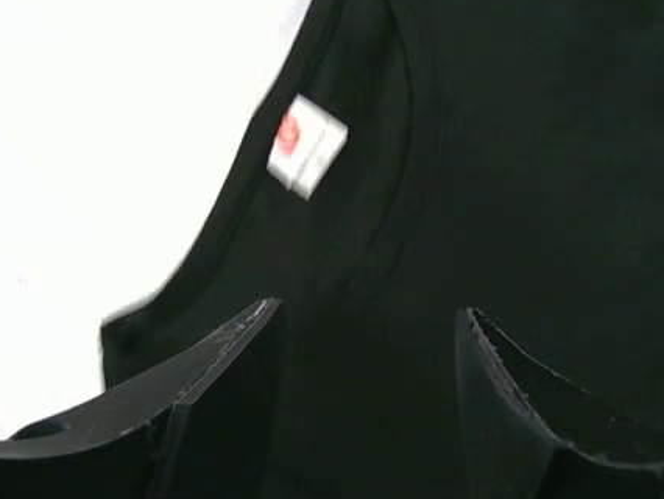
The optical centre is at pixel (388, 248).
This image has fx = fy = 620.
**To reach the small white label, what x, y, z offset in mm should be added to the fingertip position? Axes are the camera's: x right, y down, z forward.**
(-27, -62, 102)

